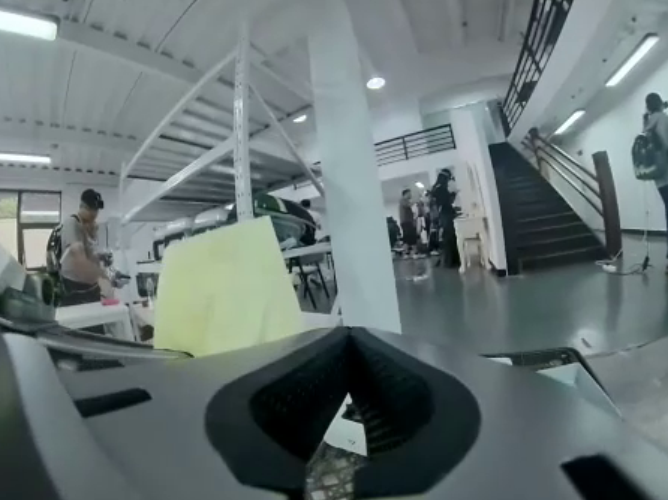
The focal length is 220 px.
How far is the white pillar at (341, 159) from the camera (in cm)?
112.9
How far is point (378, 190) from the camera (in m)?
1.162
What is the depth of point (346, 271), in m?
1.036
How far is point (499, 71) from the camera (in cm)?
435.6
